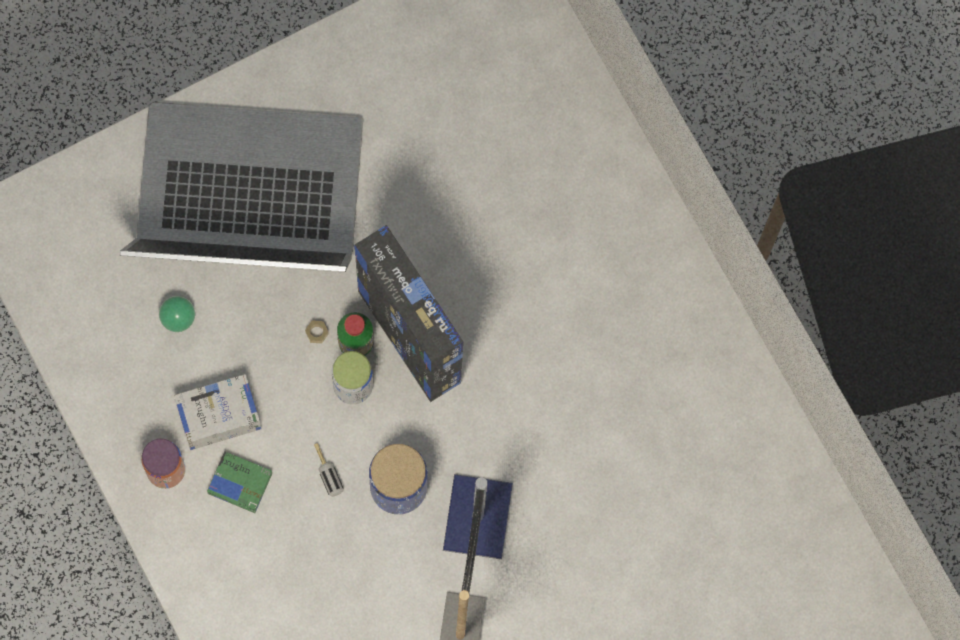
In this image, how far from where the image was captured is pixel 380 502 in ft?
15.840

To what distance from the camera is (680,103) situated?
584.5 cm

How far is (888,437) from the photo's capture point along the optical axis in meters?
5.706

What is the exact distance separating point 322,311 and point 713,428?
2.095 feet

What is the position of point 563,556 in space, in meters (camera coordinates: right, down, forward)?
(0.129, 0.365, 4.874)

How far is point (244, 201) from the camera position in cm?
498.3

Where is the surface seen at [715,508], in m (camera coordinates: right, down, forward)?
(0.365, 0.292, 4.896)

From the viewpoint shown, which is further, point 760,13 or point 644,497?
point 760,13

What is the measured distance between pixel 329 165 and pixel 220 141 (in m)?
0.177

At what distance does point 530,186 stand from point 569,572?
620 millimetres

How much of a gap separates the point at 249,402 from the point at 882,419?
1.381m

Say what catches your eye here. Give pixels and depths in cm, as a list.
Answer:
- bottle (355, 333): 483.3 cm
- jar (398, 479): 475.5 cm

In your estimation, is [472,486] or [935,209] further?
[935,209]

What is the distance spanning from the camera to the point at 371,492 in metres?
4.851

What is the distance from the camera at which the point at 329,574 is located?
4861mm

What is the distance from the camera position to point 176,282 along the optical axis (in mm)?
4964

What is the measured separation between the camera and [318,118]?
5.018 m

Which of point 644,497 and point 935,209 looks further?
point 935,209
